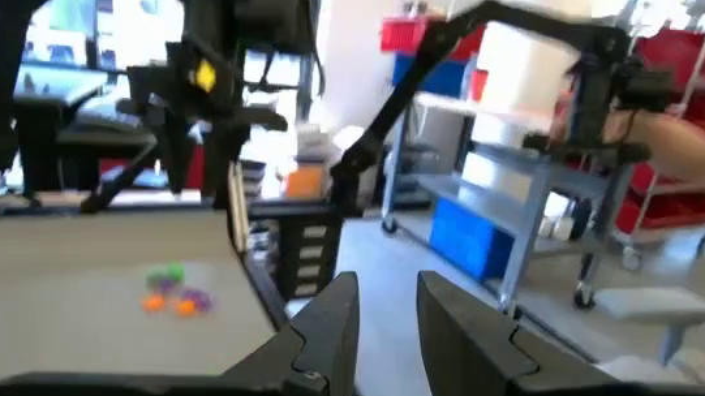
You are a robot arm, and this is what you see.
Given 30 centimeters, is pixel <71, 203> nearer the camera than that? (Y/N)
N

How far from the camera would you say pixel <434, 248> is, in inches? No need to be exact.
Somewhere near 116 inches.

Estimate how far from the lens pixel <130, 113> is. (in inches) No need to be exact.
The depth is 17 inches.

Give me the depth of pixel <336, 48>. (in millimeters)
Looks like 3233 millimeters.

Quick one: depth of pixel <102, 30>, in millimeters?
Around 2790 millimeters.

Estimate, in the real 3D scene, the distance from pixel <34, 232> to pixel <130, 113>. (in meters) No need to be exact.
I'd say 0.34 meters.

